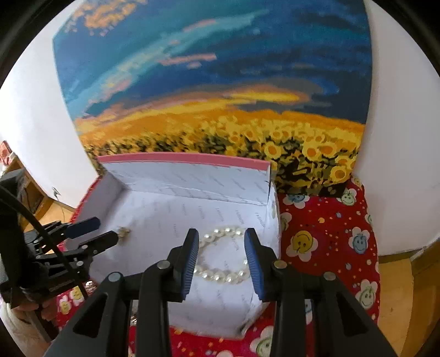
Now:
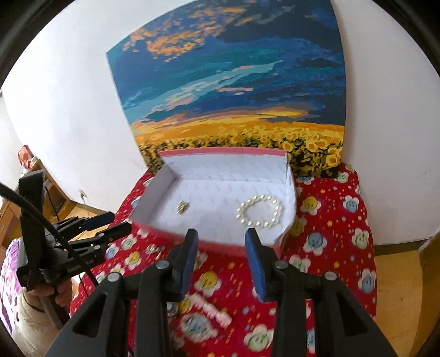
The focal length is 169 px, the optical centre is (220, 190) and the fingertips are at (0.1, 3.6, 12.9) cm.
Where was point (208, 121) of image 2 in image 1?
[152, 112]
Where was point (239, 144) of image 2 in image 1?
[197, 146]
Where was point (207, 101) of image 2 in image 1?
[149, 81]
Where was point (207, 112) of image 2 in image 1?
[149, 99]
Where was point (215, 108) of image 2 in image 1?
[160, 91]
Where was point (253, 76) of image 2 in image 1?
[217, 35]
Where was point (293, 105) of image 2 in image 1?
[287, 83]
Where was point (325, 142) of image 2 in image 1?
[333, 147]
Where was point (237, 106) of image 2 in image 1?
[192, 86]
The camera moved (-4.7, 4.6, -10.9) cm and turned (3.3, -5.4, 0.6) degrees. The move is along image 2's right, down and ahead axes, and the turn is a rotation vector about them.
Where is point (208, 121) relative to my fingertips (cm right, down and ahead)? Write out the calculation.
In image 1: (152, 112)
Lens distortion: too large to triangulate
Estimated depth ≈ 31.2 cm
Right of the camera ≈ -2.4 cm
Down from the camera ≈ -13.5 cm
Offset = (right, down, depth) - fingertips = (-2.4, -13.5, 31.2) - (0.1, 3.6, 12.9) = (-2.5, -17.1, 18.3) cm
If I closed now, would that point be between the fingertips? no
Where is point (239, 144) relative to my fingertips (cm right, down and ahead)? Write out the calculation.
In image 1: (197, 146)
Lens distortion: small
With the camera's turn undone = (197, 146) rotated by (-3.3, 5.4, -0.6) degrees = (213, 157)
Disparity in x = 213 - 239 = -26 px
Pixels from centre = 213 - 220 = -7 px
Depth = (focal length · move right - pixels from centre · move ahead) / disparity = (169 · (-4.7) - (-7) · (-10.9)) / (-26) = (-794.3 - 76.3) / (-26) = -870.6 / (-26) = 33.5 cm
Right of the camera ≈ 3.8 cm
Down from the camera ≈ -9.3 cm
Offset = (right, down, depth) - fingertips = (3.8, -9.3, 33.5) - (0.1, 3.6, 12.9) = (3.7, -12.9, 20.6) cm
If I closed now, would that point be between the fingertips? no
